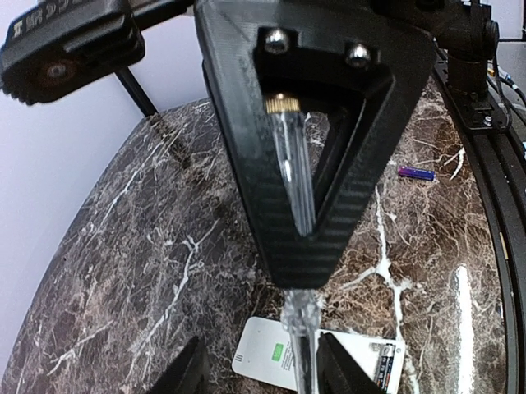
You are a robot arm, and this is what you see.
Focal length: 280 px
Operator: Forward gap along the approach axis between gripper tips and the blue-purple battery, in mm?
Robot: 212 mm
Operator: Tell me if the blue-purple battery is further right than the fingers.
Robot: yes
